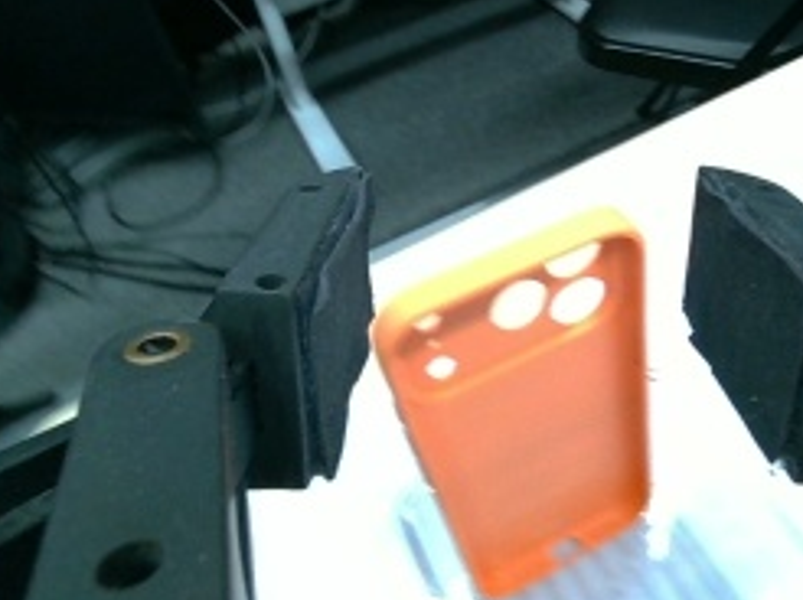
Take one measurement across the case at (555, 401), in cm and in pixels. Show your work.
Real size ≈ 7.5 cm
Endpoints: (418, 461), (645, 362)
Apparent size = √((645 - 418)² + (461 - 362)²) = 248 px
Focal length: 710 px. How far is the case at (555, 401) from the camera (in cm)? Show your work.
Distance from the camera = focal length × real size / apparent size = 710 × 7.5 / 248 = 21.5 cm
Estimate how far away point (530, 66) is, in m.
1.668
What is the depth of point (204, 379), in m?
0.066
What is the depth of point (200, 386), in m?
0.065
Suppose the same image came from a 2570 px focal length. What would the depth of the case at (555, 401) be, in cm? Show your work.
Distance from the camera = focal length × real size / apparent size = 2570 × 7.5 / 248 = 77.7 cm
